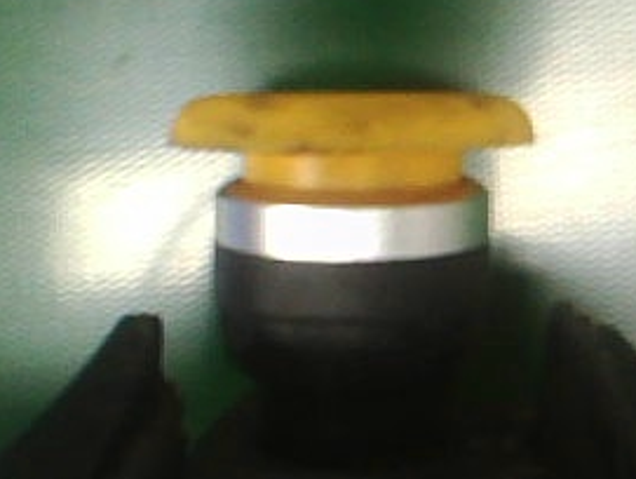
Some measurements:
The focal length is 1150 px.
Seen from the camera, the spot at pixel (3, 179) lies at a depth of 15.5 cm.
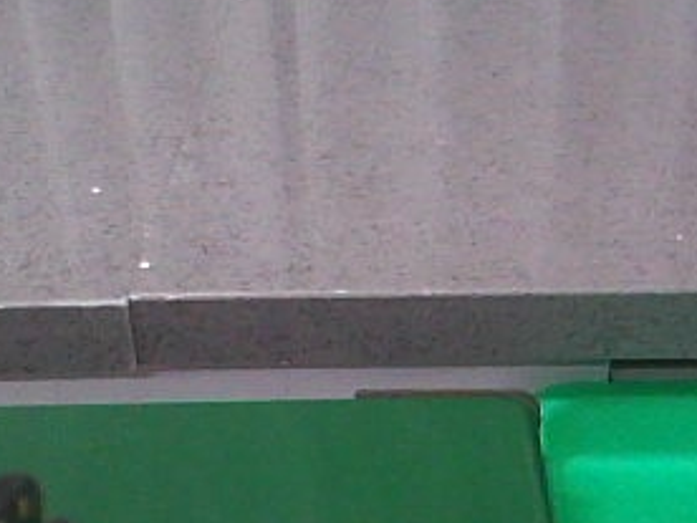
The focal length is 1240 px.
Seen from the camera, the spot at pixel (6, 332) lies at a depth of 58.1 cm.
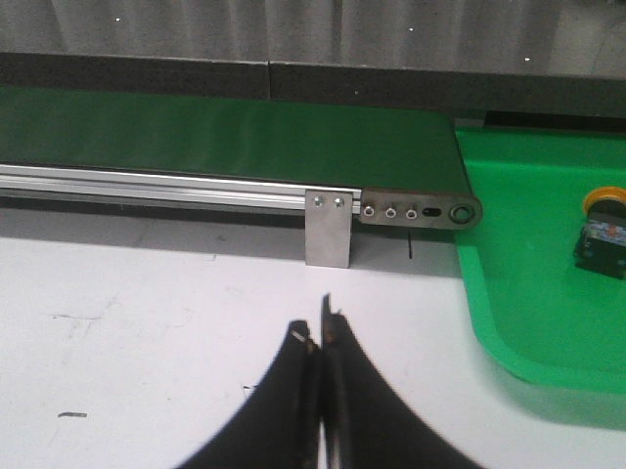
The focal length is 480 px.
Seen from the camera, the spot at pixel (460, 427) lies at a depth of 26.3 cm.
